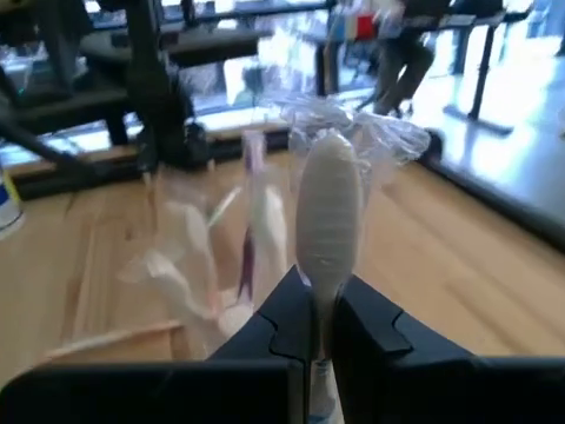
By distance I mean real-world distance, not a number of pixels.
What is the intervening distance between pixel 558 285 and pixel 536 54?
201.81 inches

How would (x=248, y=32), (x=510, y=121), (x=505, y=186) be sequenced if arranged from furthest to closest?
(x=510, y=121) > (x=505, y=186) > (x=248, y=32)

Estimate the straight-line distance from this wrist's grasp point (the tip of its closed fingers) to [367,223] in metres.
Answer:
0.387

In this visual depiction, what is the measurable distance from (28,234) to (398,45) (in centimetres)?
276.2

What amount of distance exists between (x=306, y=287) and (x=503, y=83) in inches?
181.31

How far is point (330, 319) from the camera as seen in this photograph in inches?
3.39

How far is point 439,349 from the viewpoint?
0.060 meters

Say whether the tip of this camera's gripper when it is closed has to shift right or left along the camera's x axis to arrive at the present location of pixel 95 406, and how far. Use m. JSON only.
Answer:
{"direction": "left", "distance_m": 0.029}

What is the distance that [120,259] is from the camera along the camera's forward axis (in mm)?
451

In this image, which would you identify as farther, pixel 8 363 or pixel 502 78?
pixel 502 78

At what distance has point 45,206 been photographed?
573 mm

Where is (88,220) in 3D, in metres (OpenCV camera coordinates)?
(-0.270, 0.012, 0.532)

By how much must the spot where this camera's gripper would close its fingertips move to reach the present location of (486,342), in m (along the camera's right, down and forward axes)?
(0.160, 0.091, 0.208)

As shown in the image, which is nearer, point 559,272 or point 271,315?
point 271,315

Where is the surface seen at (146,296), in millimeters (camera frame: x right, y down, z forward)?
(-141, 87, 394)

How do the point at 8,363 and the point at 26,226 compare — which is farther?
the point at 26,226

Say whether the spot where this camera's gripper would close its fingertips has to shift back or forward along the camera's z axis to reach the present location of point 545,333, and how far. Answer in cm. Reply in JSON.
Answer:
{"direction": "forward", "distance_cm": 21.1}

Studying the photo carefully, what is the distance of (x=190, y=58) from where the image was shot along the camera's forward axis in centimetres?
100.8

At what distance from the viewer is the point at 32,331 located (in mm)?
361

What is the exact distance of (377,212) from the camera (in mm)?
503

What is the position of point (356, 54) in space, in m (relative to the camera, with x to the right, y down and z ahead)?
(0.595, -1.272, 3.069)

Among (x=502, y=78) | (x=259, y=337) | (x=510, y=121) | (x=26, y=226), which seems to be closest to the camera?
(x=259, y=337)

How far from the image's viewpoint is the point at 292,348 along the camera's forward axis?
6.2cm

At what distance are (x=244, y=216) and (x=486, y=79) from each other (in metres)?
3.215

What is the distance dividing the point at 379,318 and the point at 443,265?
1.206ft

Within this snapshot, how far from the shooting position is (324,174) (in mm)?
86

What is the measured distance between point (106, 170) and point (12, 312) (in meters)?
0.292
